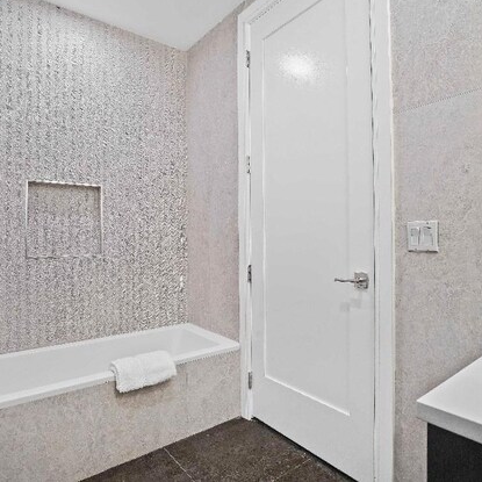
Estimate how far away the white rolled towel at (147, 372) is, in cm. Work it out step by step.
Edge pixels: (114, 379), (175, 363)
Physical size ≈ 32.6 cm
Apparent size = √((175 - 114)² + (379 - 363)²) = 63 px
Focal length ≈ 360 px
Depth = focal length × physical size / apparent size = 360 × 32.6 / 63 = 186.3 cm
